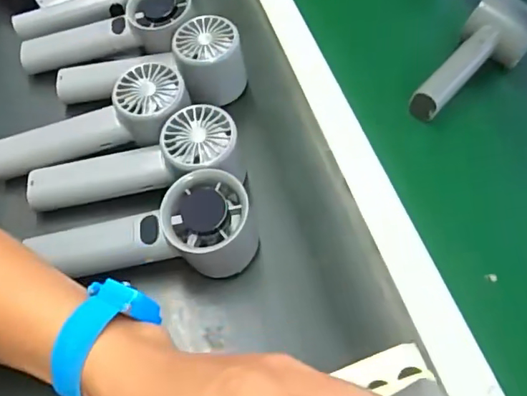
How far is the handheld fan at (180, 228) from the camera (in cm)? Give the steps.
Edge pixels: (52, 265), (245, 186)
Physical size ≈ 14.2 cm
Size in the image = √((245 - 52)² + (265 - 186)²) = 209 px
Focal length ≈ 500 px
Distance from the camera = focal length · physical size / size in the image = 500 · 14.2 / 209 = 34.0 cm
